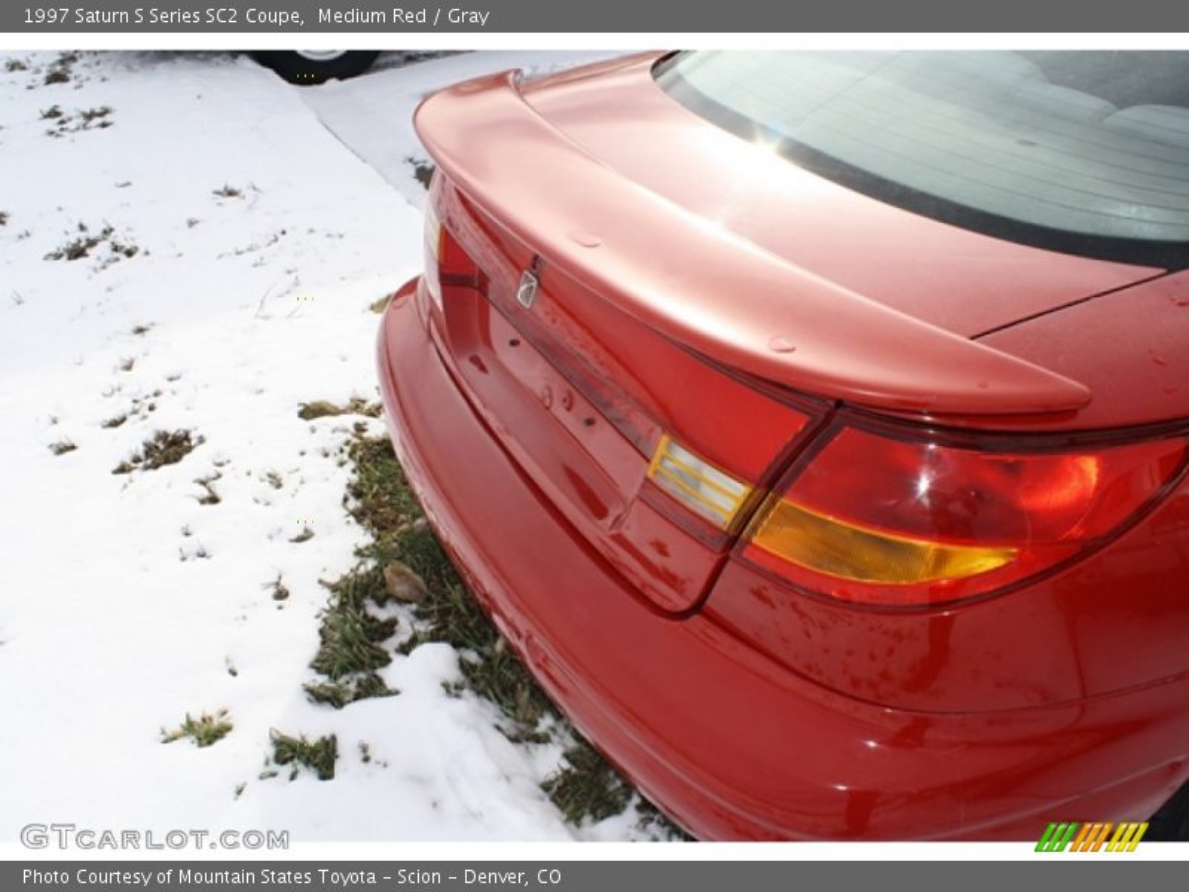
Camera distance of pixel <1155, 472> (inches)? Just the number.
50.8
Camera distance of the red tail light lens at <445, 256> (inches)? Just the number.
70.8
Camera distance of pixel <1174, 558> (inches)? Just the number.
51.7
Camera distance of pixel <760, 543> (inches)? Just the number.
53.0
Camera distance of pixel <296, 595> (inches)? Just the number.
83.6
